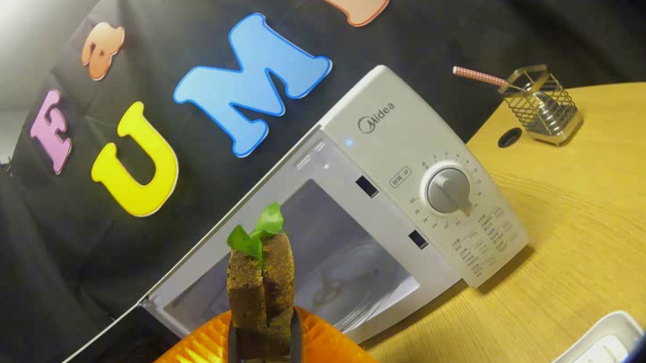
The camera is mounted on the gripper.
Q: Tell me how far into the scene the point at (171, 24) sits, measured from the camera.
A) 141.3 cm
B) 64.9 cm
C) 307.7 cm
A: B
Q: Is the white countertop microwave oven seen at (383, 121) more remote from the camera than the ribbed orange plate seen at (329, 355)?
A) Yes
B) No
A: A
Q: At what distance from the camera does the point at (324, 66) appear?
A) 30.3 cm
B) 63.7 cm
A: B
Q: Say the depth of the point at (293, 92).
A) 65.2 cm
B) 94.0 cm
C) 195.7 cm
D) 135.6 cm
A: A
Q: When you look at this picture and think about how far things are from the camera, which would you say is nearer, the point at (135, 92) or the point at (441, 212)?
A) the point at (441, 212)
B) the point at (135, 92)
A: A
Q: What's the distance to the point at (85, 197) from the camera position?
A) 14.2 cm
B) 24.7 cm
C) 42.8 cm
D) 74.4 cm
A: D
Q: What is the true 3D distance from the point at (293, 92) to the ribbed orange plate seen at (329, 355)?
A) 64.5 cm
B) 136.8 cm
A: A
